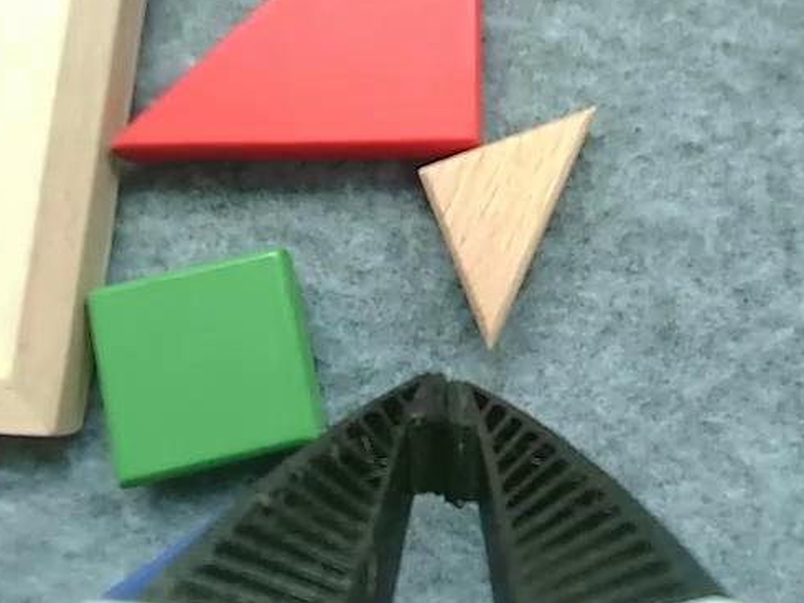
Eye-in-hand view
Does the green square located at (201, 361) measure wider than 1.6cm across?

Yes

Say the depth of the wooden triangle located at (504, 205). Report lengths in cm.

13.1cm

